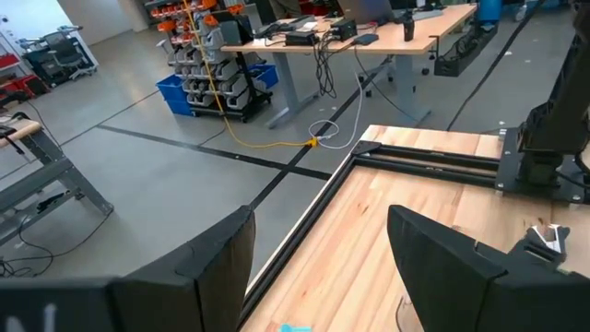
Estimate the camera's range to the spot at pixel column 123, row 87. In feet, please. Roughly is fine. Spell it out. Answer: seventeen feet
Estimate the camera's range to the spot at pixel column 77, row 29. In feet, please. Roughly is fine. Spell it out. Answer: nineteen feet
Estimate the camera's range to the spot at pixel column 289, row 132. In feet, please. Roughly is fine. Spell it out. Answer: nine feet
